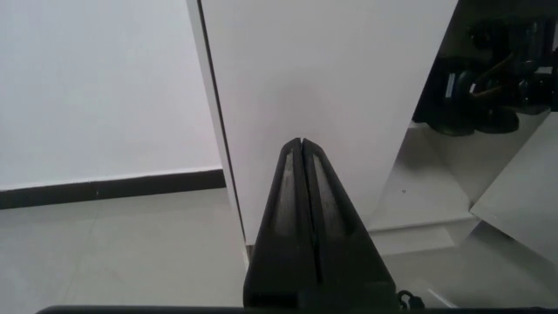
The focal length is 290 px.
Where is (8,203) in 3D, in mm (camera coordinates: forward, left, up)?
(739, 712, -112)

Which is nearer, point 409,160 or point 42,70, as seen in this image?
point 42,70

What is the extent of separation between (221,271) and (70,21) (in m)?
0.584

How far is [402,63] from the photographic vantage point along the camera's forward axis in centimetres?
31.7

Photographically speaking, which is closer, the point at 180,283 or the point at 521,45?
the point at 521,45

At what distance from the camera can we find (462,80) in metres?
0.412

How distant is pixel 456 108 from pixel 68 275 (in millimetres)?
867

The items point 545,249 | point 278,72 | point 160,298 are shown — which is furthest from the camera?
point 160,298

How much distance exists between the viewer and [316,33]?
0.928 feet

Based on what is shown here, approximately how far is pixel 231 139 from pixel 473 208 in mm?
548

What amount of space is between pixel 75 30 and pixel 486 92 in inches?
27.10

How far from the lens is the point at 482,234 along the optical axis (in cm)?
71.6

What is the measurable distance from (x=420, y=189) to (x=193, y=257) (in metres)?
0.551

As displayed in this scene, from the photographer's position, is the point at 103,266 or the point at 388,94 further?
the point at 103,266

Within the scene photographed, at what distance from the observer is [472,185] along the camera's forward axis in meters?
0.612

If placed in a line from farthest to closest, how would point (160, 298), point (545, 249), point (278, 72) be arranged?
point (160, 298) > point (545, 249) > point (278, 72)

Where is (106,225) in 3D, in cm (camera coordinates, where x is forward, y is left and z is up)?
(72.8, 44.2, -16.7)

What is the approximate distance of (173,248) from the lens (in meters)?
0.690

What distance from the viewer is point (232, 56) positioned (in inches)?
11.29

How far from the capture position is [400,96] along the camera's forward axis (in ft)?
1.142

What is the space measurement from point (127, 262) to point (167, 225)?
4.76 inches

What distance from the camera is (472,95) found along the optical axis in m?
0.407

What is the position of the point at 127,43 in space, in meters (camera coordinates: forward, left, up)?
(0.532, 0.284, 0.225)
